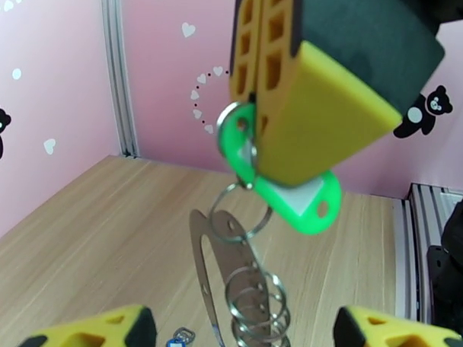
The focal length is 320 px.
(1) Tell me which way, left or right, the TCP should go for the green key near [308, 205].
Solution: right
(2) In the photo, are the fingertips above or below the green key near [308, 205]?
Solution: below
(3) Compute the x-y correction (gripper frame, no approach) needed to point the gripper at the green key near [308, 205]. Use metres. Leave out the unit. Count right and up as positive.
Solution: [0.017, 0.030]
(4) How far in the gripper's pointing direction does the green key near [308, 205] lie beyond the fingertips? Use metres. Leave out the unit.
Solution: 0.021
